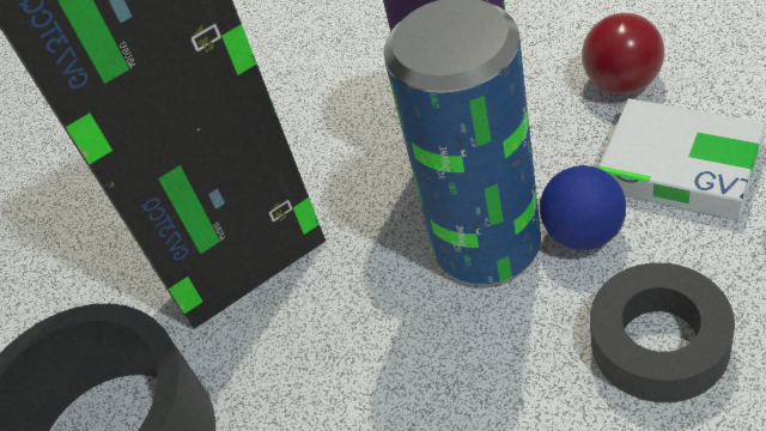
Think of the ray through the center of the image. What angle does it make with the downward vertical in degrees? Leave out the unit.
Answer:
41
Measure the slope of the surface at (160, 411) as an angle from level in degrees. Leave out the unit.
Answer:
0
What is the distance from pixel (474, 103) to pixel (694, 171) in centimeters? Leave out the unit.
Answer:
15
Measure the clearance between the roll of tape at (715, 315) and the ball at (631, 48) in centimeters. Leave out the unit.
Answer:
11
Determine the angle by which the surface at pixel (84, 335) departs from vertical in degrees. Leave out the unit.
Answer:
0
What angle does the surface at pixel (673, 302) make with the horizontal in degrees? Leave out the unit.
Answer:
90
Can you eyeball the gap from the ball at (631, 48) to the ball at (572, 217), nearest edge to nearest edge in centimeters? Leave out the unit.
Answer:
6
